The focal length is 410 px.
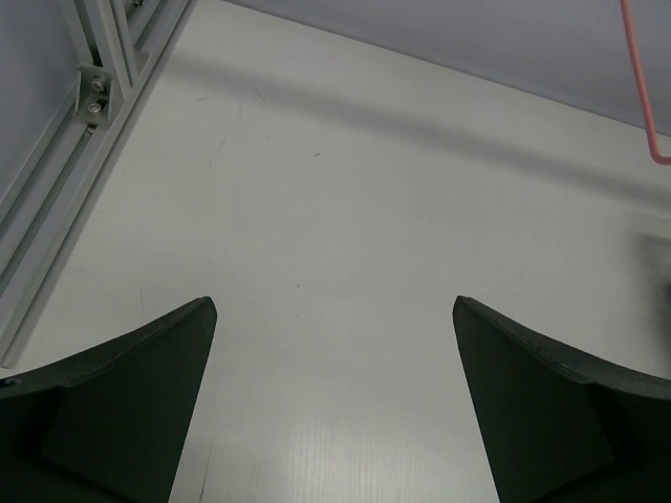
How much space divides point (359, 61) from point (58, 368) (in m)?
0.639

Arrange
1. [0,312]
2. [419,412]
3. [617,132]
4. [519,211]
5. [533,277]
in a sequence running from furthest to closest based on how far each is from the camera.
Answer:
1. [617,132]
2. [519,211]
3. [533,277]
4. [419,412]
5. [0,312]

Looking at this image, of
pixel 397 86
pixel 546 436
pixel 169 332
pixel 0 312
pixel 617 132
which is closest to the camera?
pixel 546 436

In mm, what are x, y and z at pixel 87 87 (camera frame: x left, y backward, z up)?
(250, -406, 170)

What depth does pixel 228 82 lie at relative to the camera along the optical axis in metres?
0.540

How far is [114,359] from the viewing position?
0.088 meters

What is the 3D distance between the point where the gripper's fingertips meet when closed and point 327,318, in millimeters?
277

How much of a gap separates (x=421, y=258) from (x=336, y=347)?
0.154 meters

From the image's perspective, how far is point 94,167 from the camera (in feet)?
1.327

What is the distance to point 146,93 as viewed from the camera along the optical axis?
488 millimetres

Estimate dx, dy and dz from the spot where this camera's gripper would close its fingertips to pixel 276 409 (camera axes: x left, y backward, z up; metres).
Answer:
(0.054, -0.222, -0.120)

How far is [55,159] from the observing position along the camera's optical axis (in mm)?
393

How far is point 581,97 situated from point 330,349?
676 mm

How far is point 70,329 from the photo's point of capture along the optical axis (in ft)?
1.181

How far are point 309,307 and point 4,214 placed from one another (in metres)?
0.292

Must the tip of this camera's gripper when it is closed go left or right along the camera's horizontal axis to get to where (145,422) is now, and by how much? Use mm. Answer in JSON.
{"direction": "left", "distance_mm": 44}

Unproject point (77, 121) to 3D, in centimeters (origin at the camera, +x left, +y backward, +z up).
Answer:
(26.6, -41.5, 14.0)

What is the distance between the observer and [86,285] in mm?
380

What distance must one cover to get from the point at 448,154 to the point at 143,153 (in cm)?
39.4

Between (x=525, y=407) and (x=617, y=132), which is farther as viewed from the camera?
(x=617, y=132)

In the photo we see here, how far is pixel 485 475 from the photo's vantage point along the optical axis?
39.0 cm

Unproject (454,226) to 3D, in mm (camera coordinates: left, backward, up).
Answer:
(-148, -521, 39)

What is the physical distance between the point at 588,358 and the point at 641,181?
29.24 inches

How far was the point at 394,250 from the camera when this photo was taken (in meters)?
0.481

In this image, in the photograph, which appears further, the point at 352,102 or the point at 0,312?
the point at 352,102

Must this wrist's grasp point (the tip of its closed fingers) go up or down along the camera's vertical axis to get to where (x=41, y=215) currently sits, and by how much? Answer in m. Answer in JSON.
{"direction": "up", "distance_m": 0.056}

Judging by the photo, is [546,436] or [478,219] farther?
[478,219]
